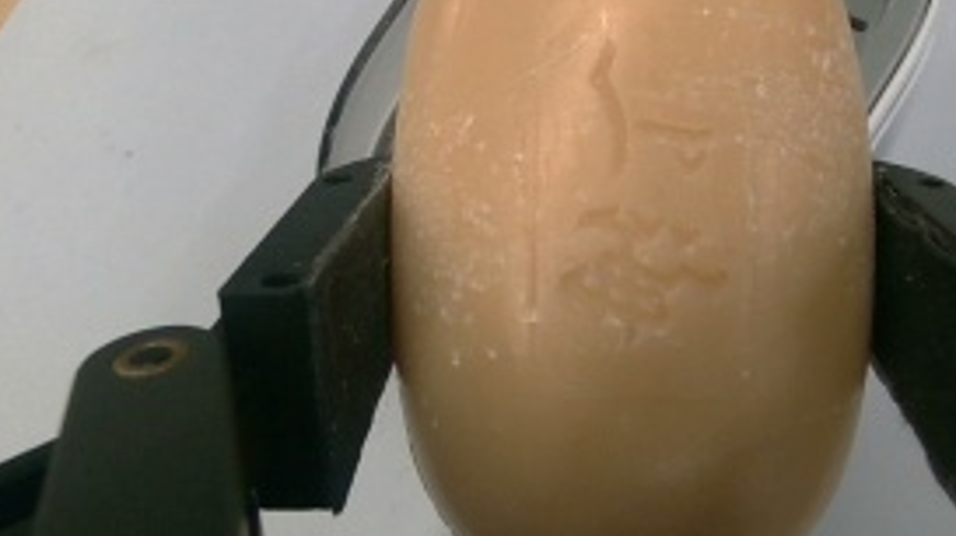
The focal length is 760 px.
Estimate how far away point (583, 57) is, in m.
0.08
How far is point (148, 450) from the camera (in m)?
0.06
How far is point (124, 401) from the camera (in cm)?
6.7
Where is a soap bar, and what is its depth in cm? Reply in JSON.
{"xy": [632, 152], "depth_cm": 8.1}
